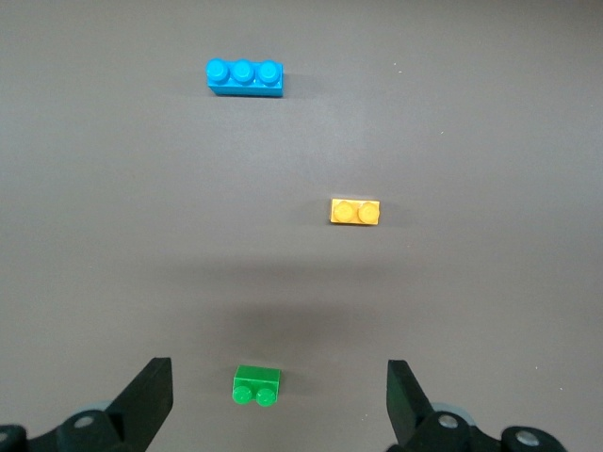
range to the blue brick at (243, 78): 0.451 m
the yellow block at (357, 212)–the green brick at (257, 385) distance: 0.273 m
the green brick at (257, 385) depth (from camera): 0.500 m
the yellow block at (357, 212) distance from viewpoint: 0.475 m
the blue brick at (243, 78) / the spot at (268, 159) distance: 0.109 m
